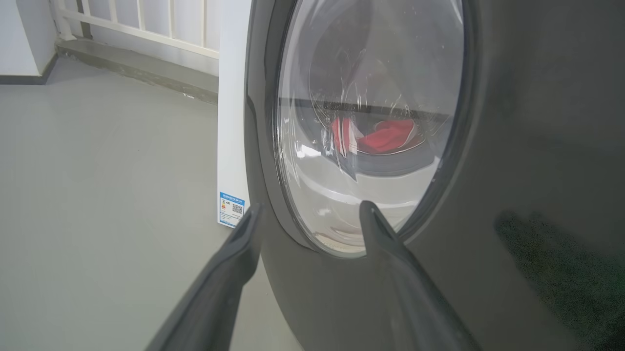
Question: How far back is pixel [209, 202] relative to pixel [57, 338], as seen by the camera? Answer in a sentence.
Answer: The distance from the camera to pixel [209, 202] exceeds that to pixel [57, 338] by 325 millimeters.

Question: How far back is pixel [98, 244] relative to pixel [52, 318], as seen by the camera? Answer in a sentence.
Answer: The distance from the camera to pixel [98, 244] exceeds that to pixel [52, 318] by 135 millimeters.

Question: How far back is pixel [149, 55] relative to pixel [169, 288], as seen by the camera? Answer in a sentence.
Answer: The distance from the camera to pixel [149, 55] exceeds that to pixel [169, 288] by 559 millimeters.

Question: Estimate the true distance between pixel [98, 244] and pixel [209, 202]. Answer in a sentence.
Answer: From pixel [98, 244] to pixel [209, 202] it is 266 millimeters.

